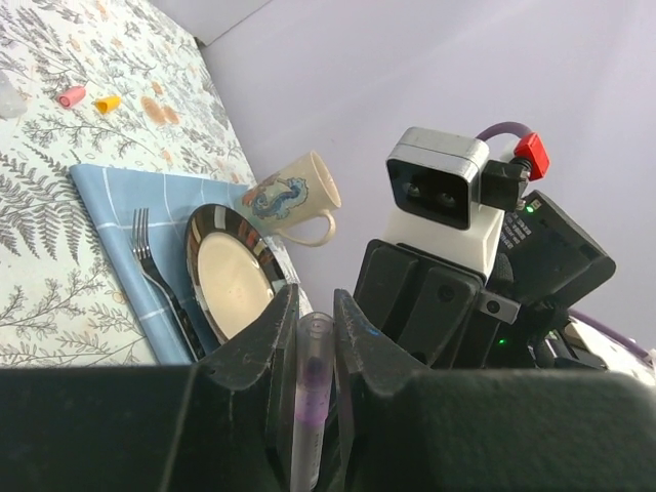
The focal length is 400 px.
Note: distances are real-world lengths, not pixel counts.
Please give distance of point (331, 453) from point (101, 290). Round it. Say it as you would aloud.
=> twenty-three centimetres
Estimate depth: point (469, 159). Round it. Say it as you would aloud.
=> eighteen centimetres
Report the depth value at point (283, 89). Round it. Say it as you would aloud.
=> seventy-nine centimetres
Please identify which of point (515, 386) and point (135, 33) is nearest the camera.
=> point (515, 386)
Tell me if point (298, 336) is beyond 5.4 centimetres from the camera.
=> yes
Tell me how far into the scene point (331, 453) sits, measured from the camera. Round it. Say it as you would aloud.
=> eighteen centimetres
Distance of point (101, 290) from the lens? Round it. Say it as you would aloud.
=> thirty-one centimetres
